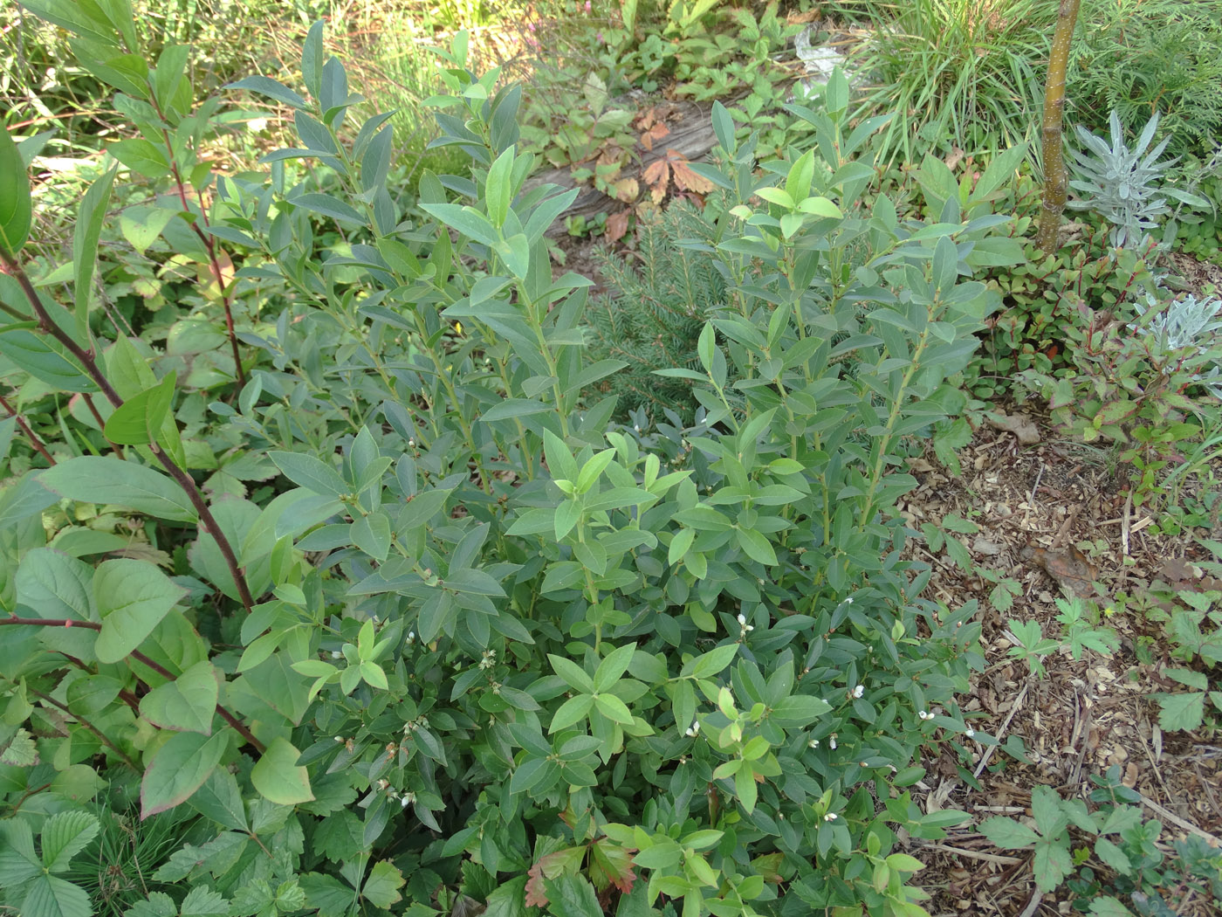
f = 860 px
> What's the actual width across the silver-gray foliage plant at (1126, 182), in millimeters? A rough figure will do. Just the number.
198
> Figure out the length of the green leaf at (88, 246). I need it in millimeters. A rough figure will do. Just the number.
107
> Who's farther from the camera here, the silver-gray foliage plant at (1126, 182) or the reddish-brown stem at (205, 240)?
silver-gray foliage plant
